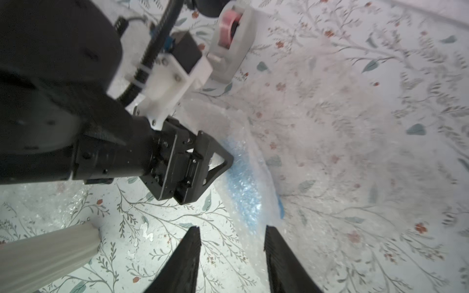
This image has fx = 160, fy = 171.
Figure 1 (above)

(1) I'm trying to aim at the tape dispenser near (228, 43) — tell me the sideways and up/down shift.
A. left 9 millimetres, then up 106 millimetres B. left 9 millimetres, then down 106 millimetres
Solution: A. left 9 millimetres, then up 106 millimetres
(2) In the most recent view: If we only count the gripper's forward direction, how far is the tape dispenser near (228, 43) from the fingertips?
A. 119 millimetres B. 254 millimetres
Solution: B. 254 millimetres
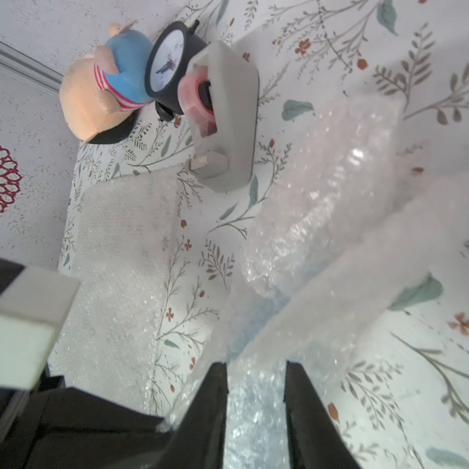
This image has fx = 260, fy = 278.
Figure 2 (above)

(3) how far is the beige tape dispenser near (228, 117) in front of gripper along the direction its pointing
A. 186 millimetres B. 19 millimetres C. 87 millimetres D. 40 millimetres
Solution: A. 186 millimetres
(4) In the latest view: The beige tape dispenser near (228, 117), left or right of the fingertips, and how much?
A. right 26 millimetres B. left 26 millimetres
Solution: B. left 26 millimetres
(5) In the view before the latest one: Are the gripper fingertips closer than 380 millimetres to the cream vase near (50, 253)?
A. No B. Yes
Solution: B. Yes
